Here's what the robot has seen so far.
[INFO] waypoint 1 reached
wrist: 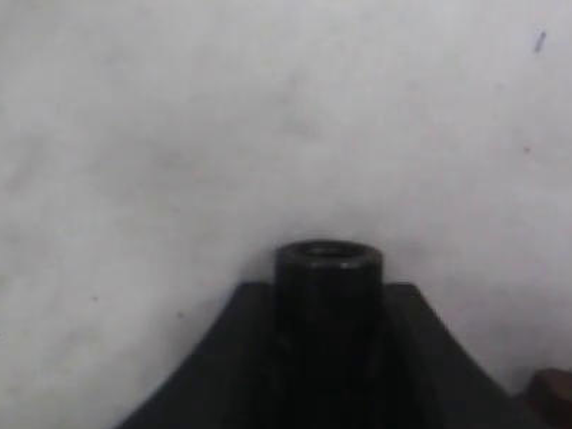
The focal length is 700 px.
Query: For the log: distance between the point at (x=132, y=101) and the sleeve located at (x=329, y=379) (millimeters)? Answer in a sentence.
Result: In the real scene, the point at (x=132, y=101) and the sleeve located at (x=329, y=379) are separated by 55 millimetres, point to point.
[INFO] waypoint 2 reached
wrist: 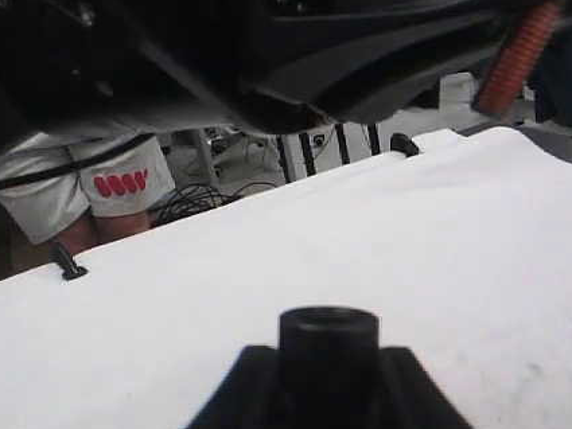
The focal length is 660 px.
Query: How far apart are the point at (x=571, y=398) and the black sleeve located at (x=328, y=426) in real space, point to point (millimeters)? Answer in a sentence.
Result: In the real scene, the point at (x=571, y=398) and the black sleeve located at (x=328, y=426) are separated by 314 millimetres, point to point.
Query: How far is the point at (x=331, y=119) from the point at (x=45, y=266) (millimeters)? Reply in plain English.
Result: Straight-line distance, the point at (x=331, y=119) to the point at (x=45, y=266): 581 millimetres.
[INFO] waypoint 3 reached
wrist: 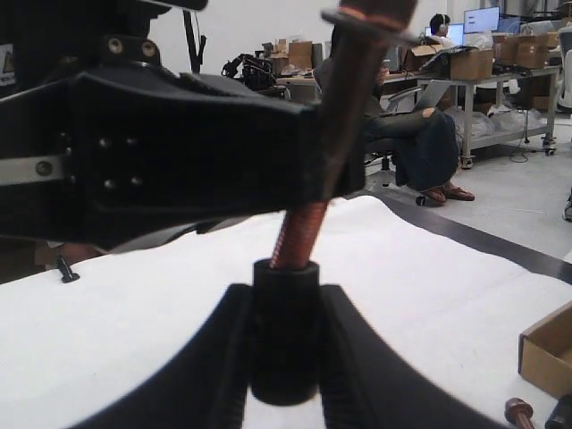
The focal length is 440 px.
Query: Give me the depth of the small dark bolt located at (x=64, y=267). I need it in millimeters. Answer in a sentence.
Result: The camera is separated from the small dark bolt located at (x=64, y=267) by 648 millimetres.
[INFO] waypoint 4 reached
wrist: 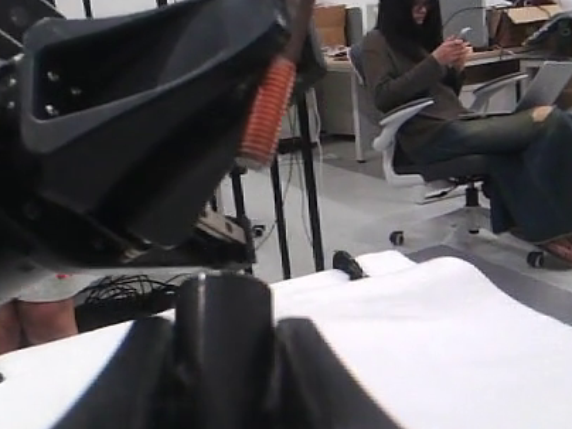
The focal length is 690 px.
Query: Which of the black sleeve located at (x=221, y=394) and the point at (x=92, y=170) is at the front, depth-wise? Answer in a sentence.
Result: Comparing how far the black sleeve located at (x=221, y=394) and the point at (x=92, y=170) are from the camera, the nearer is the black sleeve located at (x=221, y=394).
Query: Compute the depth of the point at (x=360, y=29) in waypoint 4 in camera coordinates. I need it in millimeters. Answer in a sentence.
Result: The scene depth at the point at (x=360, y=29) in waypoint 4 is 5011 millimetres.
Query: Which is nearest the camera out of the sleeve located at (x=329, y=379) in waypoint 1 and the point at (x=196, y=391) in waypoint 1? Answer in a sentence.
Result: Of the sleeve located at (x=329, y=379) in waypoint 1 and the point at (x=196, y=391) in waypoint 1, the camera is closer to the point at (x=196, y=391) in waypoint 1.
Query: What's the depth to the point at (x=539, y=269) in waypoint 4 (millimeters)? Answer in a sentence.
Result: The estimated depth of the point at (x=539, y=269) in waypoint 4 from the camera is 2813 millimetres.
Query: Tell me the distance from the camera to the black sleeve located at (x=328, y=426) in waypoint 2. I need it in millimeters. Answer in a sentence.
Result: From the look of it, the black sleeve located at (x=328, y=426) in waypoint 2 is 104 millimetres from the camera.
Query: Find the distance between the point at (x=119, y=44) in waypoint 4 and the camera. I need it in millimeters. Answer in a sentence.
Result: The point at (x=119, y=44) in waypoint 4 sits 188 millimetres from the camera.
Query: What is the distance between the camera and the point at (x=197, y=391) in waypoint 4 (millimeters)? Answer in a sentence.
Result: The scene depth at the point at (x=197, y=391) in waypoint 4 is 104 millimetres.
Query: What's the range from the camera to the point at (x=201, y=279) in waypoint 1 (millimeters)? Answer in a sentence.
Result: The point at (x=201, y=279) in waypoint 1 is at a depth of 125 millimetres.
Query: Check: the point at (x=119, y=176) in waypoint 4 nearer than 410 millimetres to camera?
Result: Yes.
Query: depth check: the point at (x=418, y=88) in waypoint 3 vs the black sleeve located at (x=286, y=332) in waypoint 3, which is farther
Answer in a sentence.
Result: Depth comparison of the point at (x=418, y=88) in waypoint 3 and the black sleeve located at (x=286, y=332) in waypoint 3: the farther is the point at (x=418, y=88) in waypoint 3.
